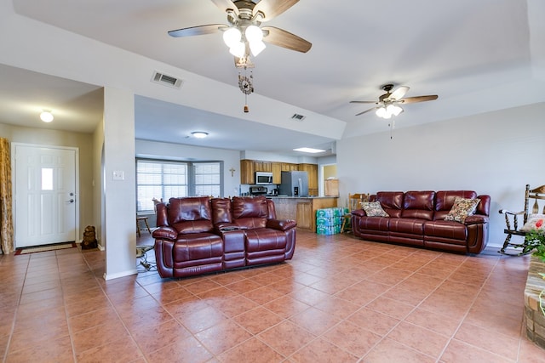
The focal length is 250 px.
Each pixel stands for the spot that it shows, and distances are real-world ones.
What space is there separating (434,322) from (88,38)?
14.1 ft

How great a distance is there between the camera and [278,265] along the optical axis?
3.52 metres

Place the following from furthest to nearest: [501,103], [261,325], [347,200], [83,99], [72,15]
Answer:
[347,200] > [501,103] > [83,99] > [72,15] > [261,325]

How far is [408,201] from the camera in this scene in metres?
5.04

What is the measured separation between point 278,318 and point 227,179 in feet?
19.9

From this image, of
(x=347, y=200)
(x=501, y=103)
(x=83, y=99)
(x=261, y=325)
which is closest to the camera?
(x=261, y=325)

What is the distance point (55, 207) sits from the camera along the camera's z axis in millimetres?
4992

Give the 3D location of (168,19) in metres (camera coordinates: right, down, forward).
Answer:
(-1.01, -1.58, 2.43)

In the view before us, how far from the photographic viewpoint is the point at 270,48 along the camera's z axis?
2.91m

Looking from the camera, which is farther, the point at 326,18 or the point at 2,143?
the point at 2,143

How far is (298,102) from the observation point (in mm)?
4742

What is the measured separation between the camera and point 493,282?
9.07 feet

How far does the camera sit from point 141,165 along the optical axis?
712 cm

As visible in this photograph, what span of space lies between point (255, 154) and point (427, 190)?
197 inches

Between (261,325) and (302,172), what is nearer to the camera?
(261,325)

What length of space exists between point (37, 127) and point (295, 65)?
5080mm

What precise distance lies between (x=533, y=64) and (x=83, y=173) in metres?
7.88

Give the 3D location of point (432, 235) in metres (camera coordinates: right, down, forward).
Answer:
(2.65, 0.90, 4.14)

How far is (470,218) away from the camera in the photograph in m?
3.85

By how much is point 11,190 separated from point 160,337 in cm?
484

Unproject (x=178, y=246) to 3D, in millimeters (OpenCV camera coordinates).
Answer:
(-1110, 773, 2949)

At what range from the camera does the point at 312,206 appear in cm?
599

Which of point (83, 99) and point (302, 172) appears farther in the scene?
point (302, 172)
